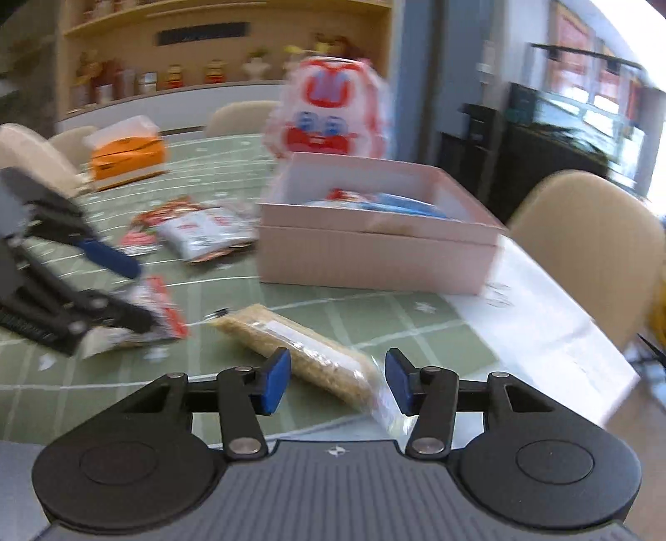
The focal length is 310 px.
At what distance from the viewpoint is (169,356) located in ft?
0.580

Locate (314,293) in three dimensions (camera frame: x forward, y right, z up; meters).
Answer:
(0.240, -0.017, -0.009)

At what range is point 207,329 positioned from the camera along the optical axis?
0.199m

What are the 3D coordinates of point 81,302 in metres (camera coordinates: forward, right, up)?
(0.117, -0.129, -0.010)

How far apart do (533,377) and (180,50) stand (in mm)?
1802

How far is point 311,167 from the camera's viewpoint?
376 millimetres

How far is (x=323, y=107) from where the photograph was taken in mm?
445

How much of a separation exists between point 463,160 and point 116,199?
2.223m

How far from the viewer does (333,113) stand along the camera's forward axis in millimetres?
446

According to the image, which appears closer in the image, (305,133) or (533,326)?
(533,326)

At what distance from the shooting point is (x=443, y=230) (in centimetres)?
22.4

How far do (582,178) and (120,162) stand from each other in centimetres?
93.6

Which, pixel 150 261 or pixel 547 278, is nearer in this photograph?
pixel 150 261

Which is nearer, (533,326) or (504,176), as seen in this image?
(533,326)

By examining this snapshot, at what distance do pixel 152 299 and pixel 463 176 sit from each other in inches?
92.49

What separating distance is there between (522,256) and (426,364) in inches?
9.17

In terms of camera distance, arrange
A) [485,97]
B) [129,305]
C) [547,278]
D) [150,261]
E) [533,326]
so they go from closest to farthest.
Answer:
1. [129,305]
2. [533,326]
3. [150,261]
4. [547,278]
5. [485,97]

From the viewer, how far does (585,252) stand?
0.476 meters

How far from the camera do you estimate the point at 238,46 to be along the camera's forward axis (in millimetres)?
1182

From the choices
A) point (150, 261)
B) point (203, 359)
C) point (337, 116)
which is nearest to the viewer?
point (203, 359)

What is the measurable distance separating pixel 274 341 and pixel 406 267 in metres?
0.130

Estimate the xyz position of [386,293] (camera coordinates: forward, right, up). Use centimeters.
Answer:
(24.7, 3.9, -0.9)

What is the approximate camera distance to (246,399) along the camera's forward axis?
7.7 centimetres
